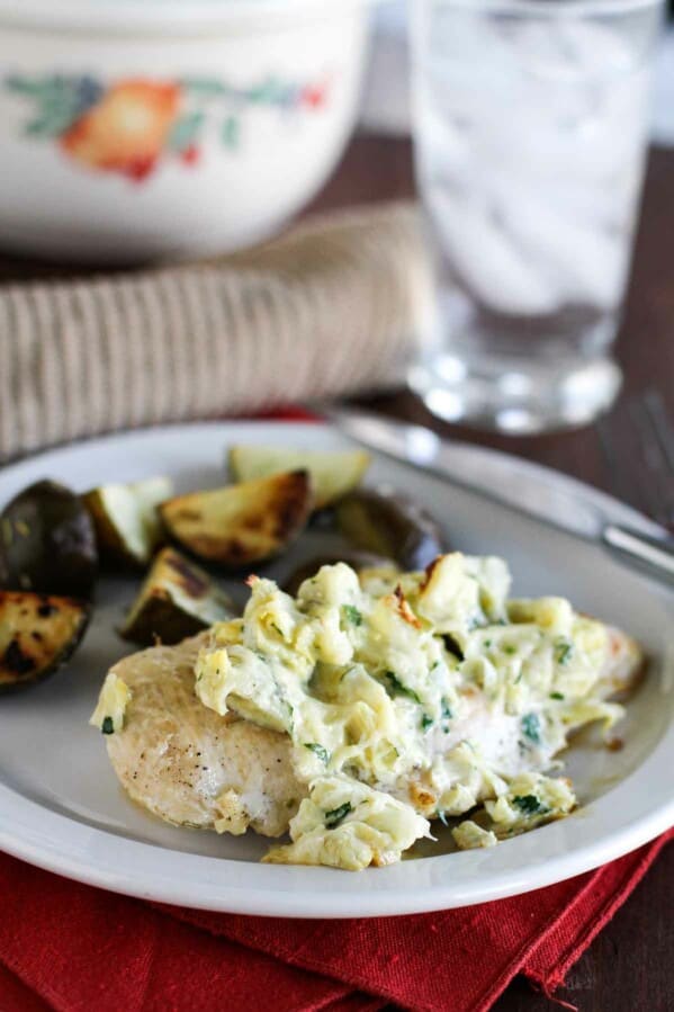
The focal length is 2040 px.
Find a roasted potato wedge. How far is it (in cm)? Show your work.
Pixel: (241, 519)
Edges: (170, 534), (312, 503)
Span in pixels = √((312 − 170)² + (534 − 503)²) = 145 px
Real span ≈ 5.3 cm
Distance = focal length × real span / span in pixels = 2040 × 5.3 / 145 = 74.6 cm
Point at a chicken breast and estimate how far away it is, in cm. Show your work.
Pixel: (198, 751)
Edges: (113, 670), (284, 832)
Span in pixels = √((284 − 113)² + (832 − 670)²) = 236 px
Real span ≈ 7.0 cm
Distance = focal length × real span / span in pixels = 2040 × 7.0 / 236 = 60.5 cm
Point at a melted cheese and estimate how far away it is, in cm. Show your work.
Pixel: (409, 701)
Edges: (206, 705), (614, 705)
Span in pixels = 614 − 206 = 408 px
Real span ≈ 12.4 cm
Distance = focal length × real span / span in pixels = 2040 × 12.4 / 408 = 62.0 cm
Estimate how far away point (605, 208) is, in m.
0.913
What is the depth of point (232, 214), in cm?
95.4
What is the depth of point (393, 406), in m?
0.943
